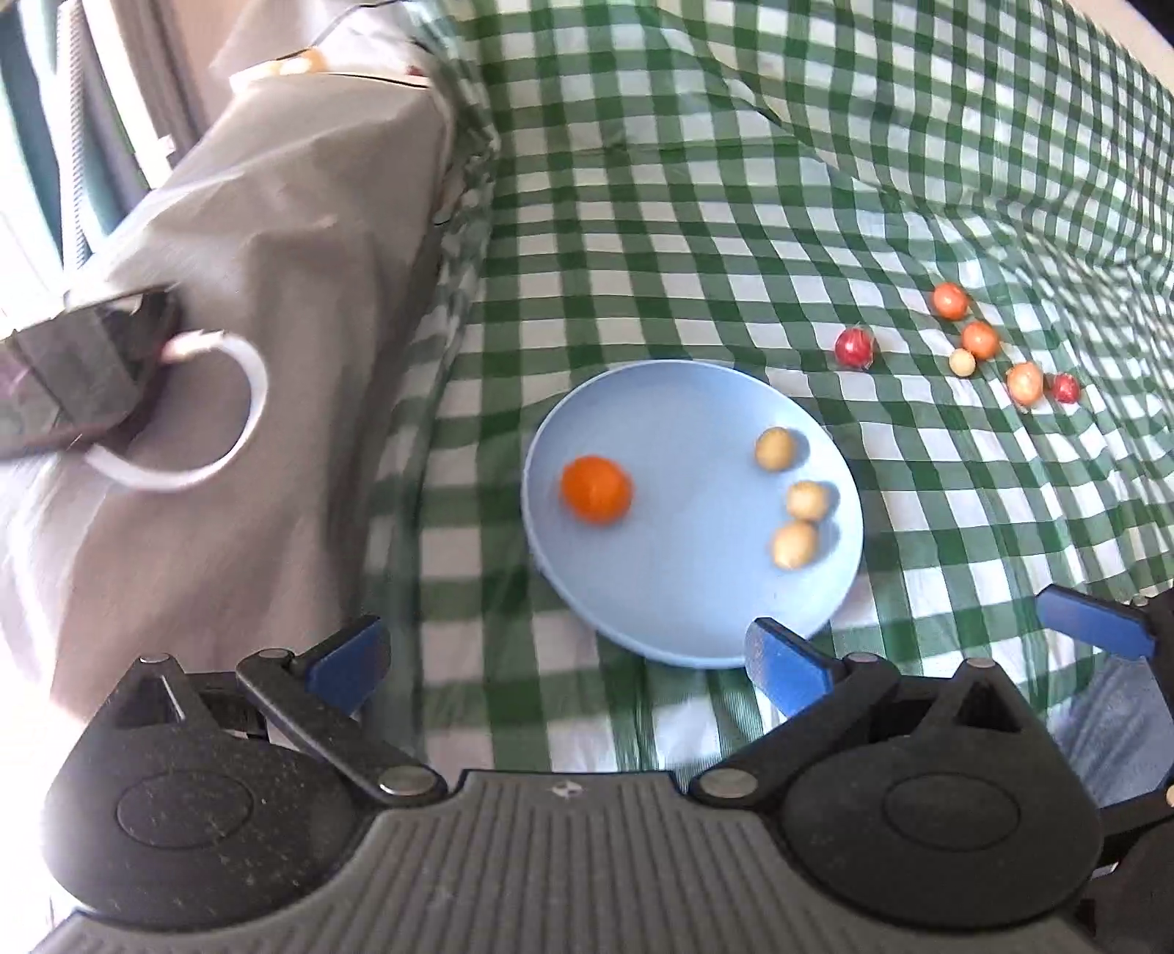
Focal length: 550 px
Is the light blue plate seen at x=674, y=581 sitting left or right of the red fruit seen at x=853, y=346 in the photo? -> Left
Which direction, right or left, would a robot push the red fruit seen at x=853, y=346 to get it to the small orange fruit seen at x=596, y=492? -> Left
On the screen, which way vertically is the light blue plate seen at x=674, y=581 from the red fruit seen at x=853, y=346? Up or down? -> Down
Based on the image, is the small orange fruit seen at x=596, y=492 more than 63 millimeters across? -> No
Should the small orange fruit seen at x=596, y=492 go down or up in the frame in order to reach the red fruit seen at x=853, y=346? -> Up
